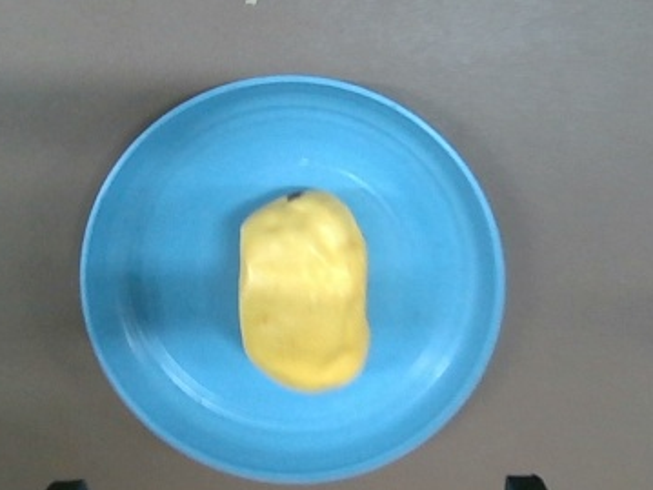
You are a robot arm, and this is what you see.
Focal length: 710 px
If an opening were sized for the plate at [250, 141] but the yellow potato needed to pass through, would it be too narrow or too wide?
Too wide

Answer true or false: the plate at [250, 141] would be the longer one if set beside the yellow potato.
True

